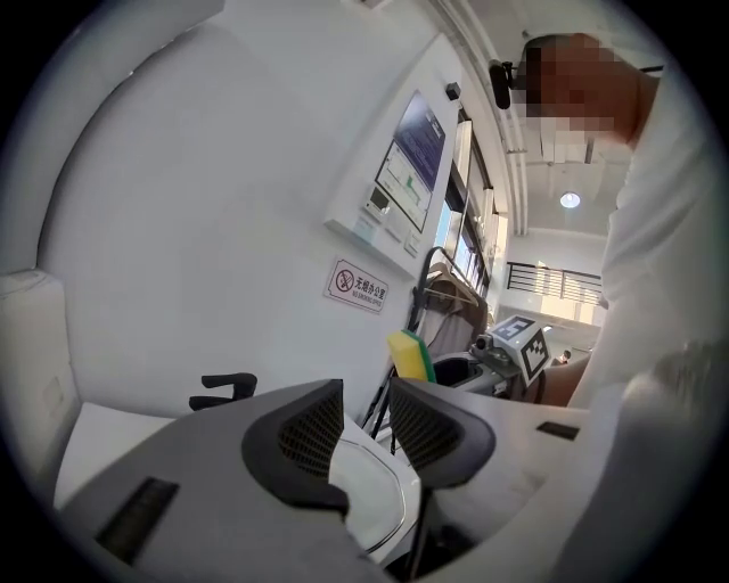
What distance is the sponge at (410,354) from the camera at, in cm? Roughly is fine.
18 cm
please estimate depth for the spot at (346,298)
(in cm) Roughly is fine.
53 cm
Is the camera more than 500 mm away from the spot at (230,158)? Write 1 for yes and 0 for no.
0
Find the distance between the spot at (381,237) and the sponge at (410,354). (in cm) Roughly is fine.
42 cm
